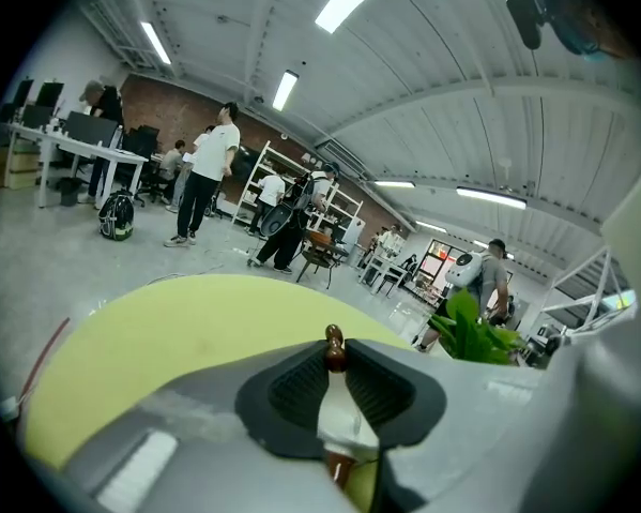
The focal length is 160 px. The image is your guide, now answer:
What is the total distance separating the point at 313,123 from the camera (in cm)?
282.3

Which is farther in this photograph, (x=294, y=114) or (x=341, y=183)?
(x=341, y=183)

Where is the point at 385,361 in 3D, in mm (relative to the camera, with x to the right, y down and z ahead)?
(32, 53, 69)

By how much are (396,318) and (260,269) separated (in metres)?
2.194

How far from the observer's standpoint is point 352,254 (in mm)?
4393

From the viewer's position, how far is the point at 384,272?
3.016 meters

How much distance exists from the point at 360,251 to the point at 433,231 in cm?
238.3

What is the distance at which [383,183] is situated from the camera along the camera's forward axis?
10.613 feet

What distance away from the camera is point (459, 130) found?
50.48 inches

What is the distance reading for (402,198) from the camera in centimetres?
408.6

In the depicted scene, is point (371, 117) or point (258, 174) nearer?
point (371, 117)

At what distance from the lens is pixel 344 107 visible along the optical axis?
6.792 feet

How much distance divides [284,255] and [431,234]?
4.420 metres

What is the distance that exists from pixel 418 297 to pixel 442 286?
760 mm

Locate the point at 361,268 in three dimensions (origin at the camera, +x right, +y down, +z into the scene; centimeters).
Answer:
(111.3, 32.6, 432.5)

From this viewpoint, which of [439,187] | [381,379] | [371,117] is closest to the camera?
[381,379]

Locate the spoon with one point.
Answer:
(334,342)

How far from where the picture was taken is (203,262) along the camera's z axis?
1444mm
